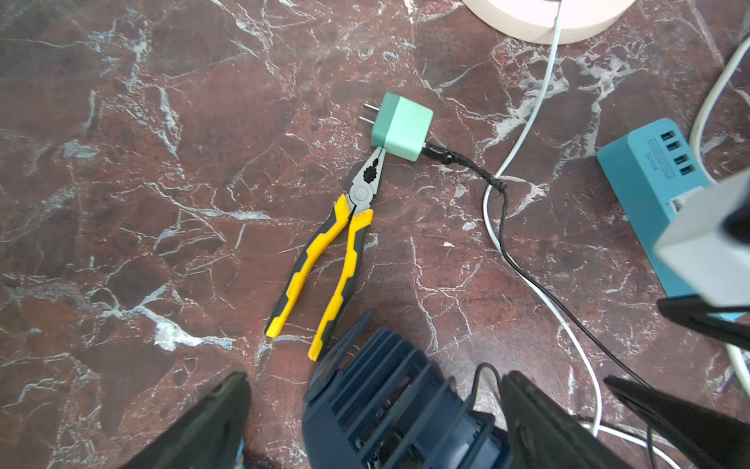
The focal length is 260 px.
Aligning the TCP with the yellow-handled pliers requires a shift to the left.
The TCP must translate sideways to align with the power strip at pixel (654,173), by 23.8 centimeters to the right.
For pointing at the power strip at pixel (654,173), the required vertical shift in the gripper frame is up.
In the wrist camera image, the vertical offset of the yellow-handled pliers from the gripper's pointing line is 0.3 centimeters up.
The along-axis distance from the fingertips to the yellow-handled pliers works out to 14.8 centimeters.
